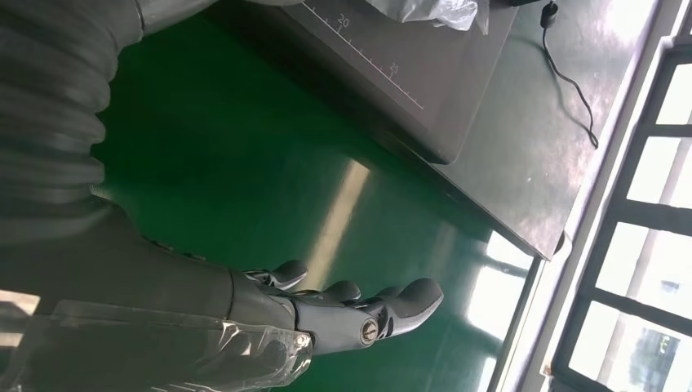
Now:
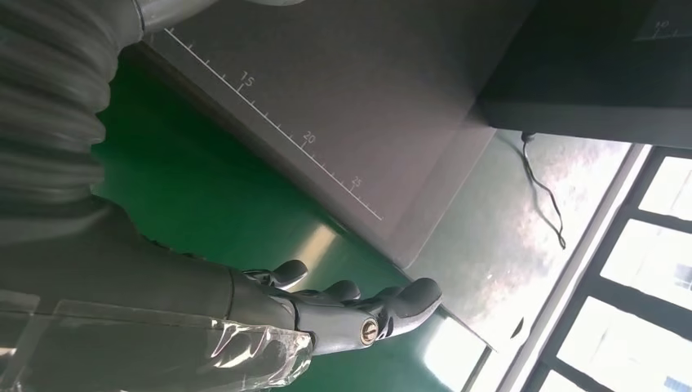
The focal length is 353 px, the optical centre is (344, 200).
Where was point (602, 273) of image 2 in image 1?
[628, 197]
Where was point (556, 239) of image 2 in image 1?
[587, 138]
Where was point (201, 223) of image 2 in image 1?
[246, 150]
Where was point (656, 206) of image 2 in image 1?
[674, 118]
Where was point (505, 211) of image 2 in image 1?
[534, 109]
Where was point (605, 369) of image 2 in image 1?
[646, 289]
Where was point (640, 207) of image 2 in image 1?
[658, 121]
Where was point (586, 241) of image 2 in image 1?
[606, 167]
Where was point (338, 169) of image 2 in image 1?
[375, 55]
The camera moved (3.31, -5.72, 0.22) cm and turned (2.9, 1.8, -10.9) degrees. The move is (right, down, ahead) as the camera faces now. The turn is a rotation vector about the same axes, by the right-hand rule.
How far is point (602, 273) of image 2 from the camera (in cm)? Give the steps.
Match in image 1: (628, 197)
Lens distortion: small
Without the rotation = (628, 197) rotated by (-2.9, -1.8, 10.9) degrees = (605, 266)
Parallax in y = 266 - 273 = -7 px, too small to triangulate
Depth ≈ 242.6 cm
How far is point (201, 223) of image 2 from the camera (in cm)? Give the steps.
Match in image 1: (246, 150)
Lens distortion: small
Without the rotation = (246, 150) rotated by (-2.9, -1.8, 10.9) degrees = (244, 149)
Parallax in y = 149 - 223 = -74 px
Pixels from centre = 149 - 200 = -51 px
Depth = (focal length * move down - pixels from centre * move ahead) / parallax = (353 * (-5.72) - (-51) * 0.22) / (-74) = (-2019.16 - (-11.22)) / (-74) = -2007.94 / (-74) = 27.1 cm
